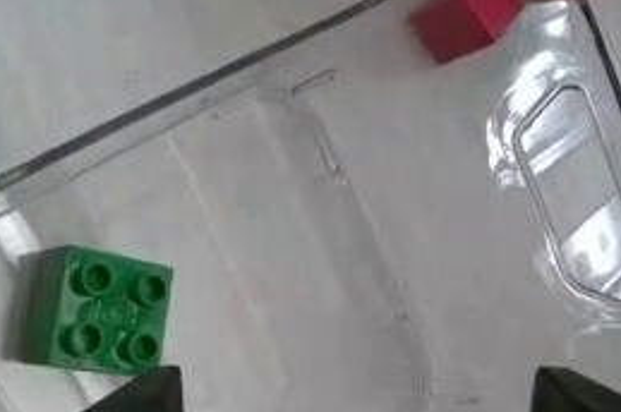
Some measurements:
the green cube at (94, 329)_width	0.04m
